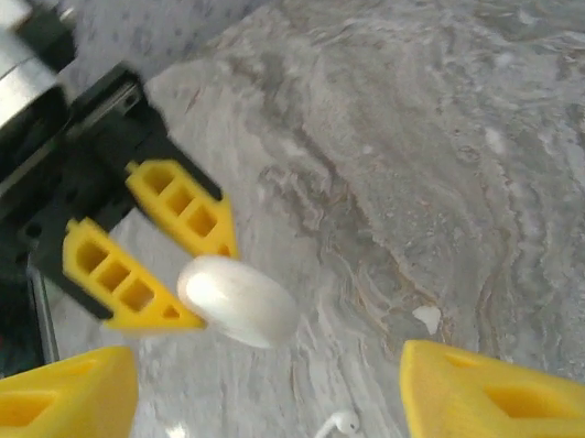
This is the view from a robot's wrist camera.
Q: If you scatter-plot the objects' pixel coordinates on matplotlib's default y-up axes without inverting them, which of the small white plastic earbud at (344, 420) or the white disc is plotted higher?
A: the small white plastic earbud
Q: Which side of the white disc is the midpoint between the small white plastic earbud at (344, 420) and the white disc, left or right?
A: right
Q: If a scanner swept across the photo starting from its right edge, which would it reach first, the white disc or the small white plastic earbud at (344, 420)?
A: the small white plastic earbud
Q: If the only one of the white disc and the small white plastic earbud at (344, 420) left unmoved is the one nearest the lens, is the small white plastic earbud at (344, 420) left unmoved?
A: no
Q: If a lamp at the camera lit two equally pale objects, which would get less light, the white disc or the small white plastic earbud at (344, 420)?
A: the small white plastic earbud
